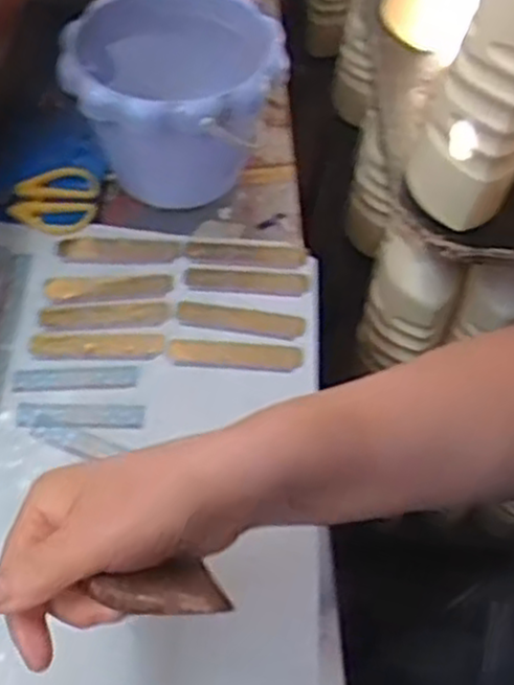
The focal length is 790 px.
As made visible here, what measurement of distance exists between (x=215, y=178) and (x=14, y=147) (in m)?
0.18

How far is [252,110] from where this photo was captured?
1.888 ft

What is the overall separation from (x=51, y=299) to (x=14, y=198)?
10.0cm

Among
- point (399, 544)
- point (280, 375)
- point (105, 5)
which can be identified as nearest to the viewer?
point (399, 544)

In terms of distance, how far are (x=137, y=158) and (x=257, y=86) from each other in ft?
0.34

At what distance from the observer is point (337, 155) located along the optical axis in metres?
1.21

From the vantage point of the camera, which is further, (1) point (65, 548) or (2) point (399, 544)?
(2) point (399, 544)

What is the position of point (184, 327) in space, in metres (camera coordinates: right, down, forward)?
(-0.052, -0.010, 0.564)

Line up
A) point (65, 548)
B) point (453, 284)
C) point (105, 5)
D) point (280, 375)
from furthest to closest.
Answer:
1. point (453, 284)
2. point (105, 5)
3. point (280, 375)
4. point (65, 548)

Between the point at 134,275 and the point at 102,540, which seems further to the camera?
the point at 134,275

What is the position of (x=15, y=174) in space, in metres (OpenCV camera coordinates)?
(-0.200, -0.138, 0.662)

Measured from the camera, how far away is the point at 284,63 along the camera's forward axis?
1.924 ft

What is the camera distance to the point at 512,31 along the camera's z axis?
1.626 ft

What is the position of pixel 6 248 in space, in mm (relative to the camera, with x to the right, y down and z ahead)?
(-190, -71, 604)

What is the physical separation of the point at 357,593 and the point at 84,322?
27.3 centimetres

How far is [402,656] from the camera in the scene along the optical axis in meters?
0.41

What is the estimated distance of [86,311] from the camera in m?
0.57

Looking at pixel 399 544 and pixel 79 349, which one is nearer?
pixel 399 544

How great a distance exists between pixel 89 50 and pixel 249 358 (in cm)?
28.3

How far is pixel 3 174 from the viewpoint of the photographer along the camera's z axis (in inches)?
25.82

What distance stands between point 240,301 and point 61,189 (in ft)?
0.57

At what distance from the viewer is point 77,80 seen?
0.56 m

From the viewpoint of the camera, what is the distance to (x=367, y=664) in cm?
42.0
